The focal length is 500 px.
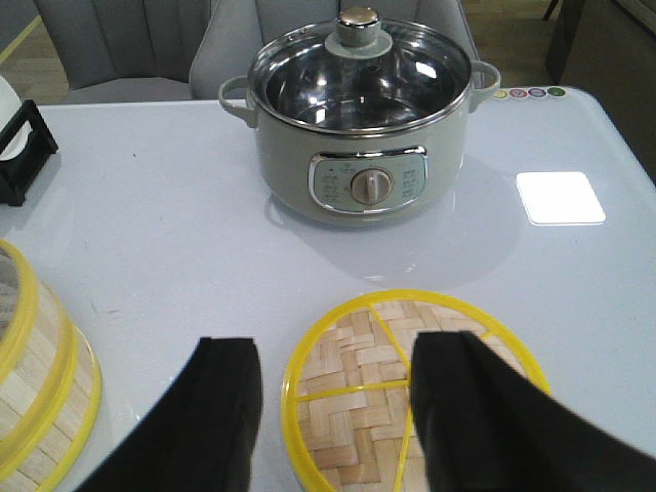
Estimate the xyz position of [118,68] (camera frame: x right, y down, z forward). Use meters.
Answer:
(-0.581, -0.467, 1.434)

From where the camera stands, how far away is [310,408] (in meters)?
0.41

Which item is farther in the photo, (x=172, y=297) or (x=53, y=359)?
(x=172, y=297)

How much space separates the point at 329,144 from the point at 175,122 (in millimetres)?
356

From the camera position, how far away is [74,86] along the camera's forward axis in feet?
4.67

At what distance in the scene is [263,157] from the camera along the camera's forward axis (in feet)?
1.81

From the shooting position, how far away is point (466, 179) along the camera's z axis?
636 mm

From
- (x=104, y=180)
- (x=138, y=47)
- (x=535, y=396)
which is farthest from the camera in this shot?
(x=138, y=47)

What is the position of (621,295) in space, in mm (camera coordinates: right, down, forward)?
(295, 61, 506)

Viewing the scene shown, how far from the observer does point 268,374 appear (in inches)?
18.16

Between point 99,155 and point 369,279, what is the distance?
1.378 ft

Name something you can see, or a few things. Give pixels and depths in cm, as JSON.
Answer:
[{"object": "flat woven lid", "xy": [360, 405], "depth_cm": 40.2}]

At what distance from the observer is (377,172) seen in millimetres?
490

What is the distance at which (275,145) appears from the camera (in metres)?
0.52

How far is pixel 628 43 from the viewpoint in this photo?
130.5 cm

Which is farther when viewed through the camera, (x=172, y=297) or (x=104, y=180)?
(x=104, y=180)

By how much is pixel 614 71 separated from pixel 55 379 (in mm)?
1497

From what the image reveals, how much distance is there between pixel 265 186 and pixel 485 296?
29.7 centimetres
